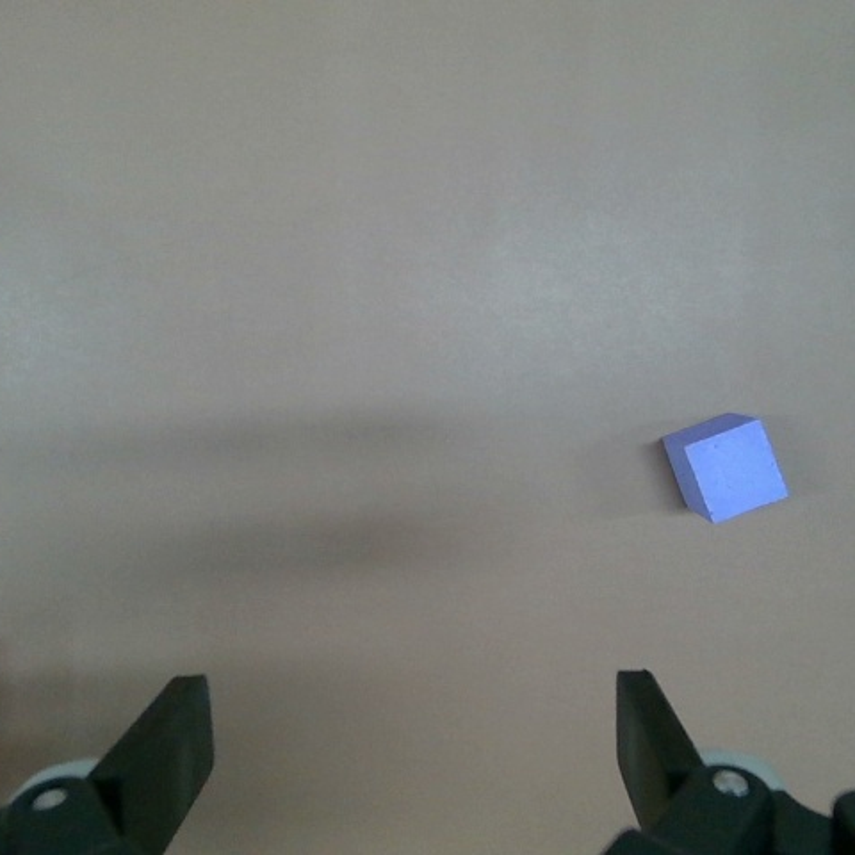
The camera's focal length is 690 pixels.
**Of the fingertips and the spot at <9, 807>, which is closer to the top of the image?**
The fingertips are closer to the top edge than the spot at <9, 807>.

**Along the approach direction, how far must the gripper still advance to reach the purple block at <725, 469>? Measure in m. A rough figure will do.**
I'd say 0.33 meters.

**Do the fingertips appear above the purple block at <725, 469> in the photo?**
No.

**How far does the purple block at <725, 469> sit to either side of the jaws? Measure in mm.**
Something like 203 millimeters right.

